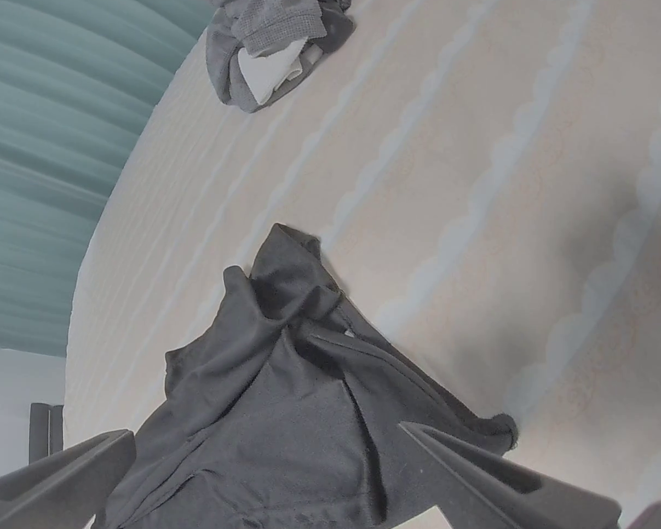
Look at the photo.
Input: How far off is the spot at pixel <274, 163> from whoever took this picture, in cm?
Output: 27.6 cm.
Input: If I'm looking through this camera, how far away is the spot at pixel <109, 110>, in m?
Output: 1.027 m.
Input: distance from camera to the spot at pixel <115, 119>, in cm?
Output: 107.1 cm.
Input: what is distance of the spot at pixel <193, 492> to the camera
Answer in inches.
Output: 7.4 in.
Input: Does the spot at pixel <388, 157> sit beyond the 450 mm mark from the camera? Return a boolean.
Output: False
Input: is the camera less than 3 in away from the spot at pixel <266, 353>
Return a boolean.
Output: False
